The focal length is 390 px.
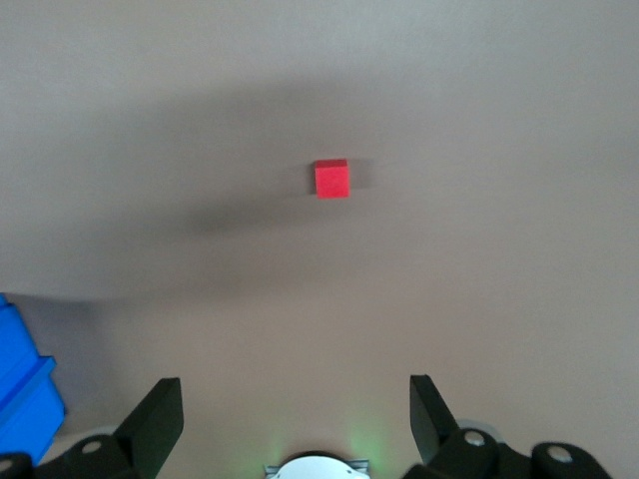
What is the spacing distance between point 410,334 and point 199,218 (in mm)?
332

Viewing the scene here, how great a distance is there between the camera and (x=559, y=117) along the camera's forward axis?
420 mm

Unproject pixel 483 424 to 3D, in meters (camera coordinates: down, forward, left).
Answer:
(0.301, 0.628, -0.265)

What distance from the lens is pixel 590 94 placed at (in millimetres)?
410

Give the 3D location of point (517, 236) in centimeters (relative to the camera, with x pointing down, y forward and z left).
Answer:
(-0.6, 48.3, -24.6)

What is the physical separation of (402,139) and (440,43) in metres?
0.10

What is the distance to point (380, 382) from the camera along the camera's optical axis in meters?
0.59

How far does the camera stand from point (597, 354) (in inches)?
22.16

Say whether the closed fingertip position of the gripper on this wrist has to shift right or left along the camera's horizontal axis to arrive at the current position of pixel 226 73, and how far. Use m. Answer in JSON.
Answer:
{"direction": "left", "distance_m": 0.091}

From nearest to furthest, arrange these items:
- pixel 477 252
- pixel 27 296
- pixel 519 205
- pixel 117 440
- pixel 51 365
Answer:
pixel 117 440
pixel 519 205
pixel 477 252
pixel 27 296
pixel 51 365

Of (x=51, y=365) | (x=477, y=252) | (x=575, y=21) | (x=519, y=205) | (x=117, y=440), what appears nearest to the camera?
(x=117, y=440)

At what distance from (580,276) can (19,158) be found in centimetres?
71.6

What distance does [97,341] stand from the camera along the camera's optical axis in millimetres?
570

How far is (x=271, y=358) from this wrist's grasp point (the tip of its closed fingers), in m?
0.43

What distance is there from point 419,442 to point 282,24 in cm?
39.1

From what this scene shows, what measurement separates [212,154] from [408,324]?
0.35 metres

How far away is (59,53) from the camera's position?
40.2cm

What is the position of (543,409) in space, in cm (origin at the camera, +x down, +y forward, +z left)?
(27.0, 61.3, -35.5)

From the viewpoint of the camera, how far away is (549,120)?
16.60 inches

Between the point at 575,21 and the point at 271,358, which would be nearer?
the point at 575,21

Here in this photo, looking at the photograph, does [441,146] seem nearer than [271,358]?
Yes

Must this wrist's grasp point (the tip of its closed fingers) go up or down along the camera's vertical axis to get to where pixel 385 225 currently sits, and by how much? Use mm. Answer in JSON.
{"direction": "up", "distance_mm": 80}

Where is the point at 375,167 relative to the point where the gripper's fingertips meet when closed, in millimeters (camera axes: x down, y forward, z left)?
(-146, 286, -73)

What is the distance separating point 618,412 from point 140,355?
0.76 meters

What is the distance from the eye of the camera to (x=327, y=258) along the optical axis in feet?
1.65

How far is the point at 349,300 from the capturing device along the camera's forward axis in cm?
53.0

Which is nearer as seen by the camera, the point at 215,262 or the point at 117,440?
the point at 117,440
